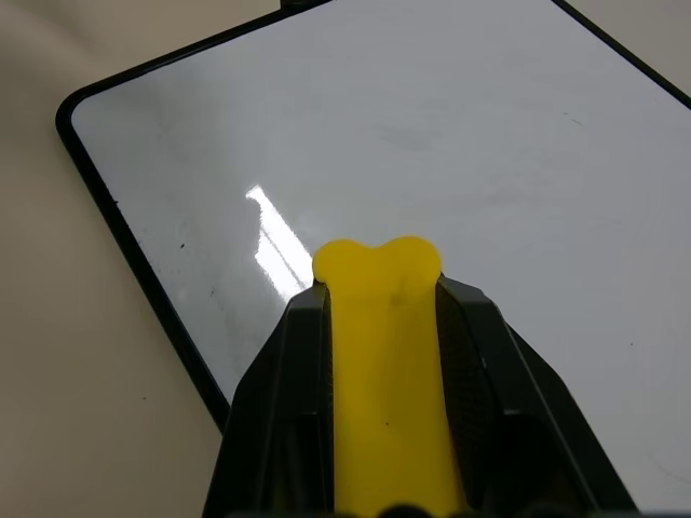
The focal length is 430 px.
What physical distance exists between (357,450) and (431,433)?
0.046ft

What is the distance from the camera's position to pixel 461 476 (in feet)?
0.24

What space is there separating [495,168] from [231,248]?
9.2 cm

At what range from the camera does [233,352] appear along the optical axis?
0.12 m

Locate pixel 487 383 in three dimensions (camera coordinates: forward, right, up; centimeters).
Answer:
(6.2, 2.2, -1.8)

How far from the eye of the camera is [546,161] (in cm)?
14.9

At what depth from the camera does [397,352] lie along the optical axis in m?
0.09

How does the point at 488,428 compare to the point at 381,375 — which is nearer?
the point at 488,428

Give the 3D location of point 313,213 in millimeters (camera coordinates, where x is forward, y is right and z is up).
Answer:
(135, -8, 14)

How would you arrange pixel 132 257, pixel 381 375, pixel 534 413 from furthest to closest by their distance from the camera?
pixel 132 257, pixel 381 375, pixel 534 413

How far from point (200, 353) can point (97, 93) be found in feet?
0.34

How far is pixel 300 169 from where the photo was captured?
0.14 metres

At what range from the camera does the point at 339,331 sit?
9.2cm

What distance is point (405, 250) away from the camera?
0.10 meters

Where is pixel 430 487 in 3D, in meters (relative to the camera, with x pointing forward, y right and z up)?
(0.075, 0.016, -0.041)

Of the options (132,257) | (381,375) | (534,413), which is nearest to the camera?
(534,413)

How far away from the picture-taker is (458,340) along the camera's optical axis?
7.5cm

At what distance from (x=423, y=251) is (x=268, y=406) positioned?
0.05 meters

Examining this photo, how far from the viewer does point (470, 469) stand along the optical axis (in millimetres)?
66

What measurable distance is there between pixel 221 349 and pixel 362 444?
2.14 inches

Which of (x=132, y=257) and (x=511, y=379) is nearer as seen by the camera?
(x=511, y=379)

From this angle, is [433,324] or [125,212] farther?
[125,212]

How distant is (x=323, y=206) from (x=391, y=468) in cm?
8.2
